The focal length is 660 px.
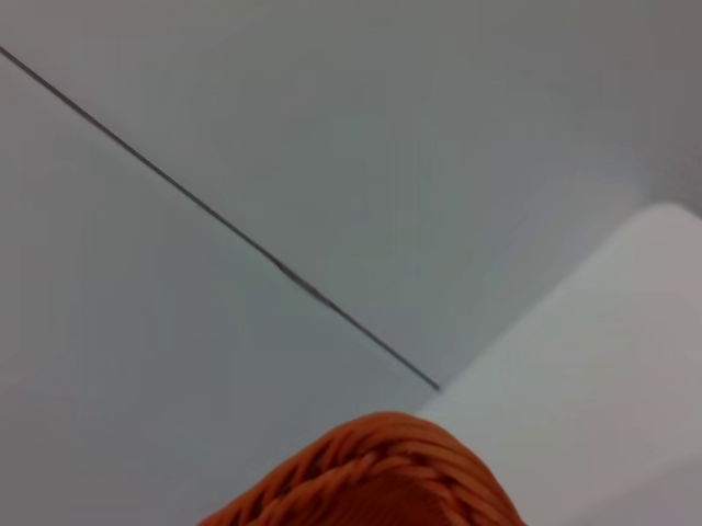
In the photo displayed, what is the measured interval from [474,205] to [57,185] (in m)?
0.271

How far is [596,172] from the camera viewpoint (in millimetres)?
473

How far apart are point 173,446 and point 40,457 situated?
0.312 ft

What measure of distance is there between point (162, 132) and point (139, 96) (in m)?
0.024

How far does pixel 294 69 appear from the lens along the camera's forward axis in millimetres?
380

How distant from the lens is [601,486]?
40.2 centimetres

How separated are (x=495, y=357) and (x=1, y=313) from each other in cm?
35.2

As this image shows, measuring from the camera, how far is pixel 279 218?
0.440 meters

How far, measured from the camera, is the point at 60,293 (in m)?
0.442

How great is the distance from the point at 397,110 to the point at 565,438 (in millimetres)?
241

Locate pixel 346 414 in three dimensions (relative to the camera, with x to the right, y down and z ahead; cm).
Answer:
(-1.0, 11.8, 52.3)

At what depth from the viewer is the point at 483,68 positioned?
416 mm

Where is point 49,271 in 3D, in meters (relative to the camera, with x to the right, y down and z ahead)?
(-0.200, 0.004, 0.434)

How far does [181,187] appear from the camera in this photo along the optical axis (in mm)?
423

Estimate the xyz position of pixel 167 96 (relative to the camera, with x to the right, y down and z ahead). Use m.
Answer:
(-0.109, -0.096, 0.381)

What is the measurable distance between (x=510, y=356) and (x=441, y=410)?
0.236ft

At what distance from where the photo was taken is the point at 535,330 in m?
0.508

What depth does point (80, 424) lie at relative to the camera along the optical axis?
487mm
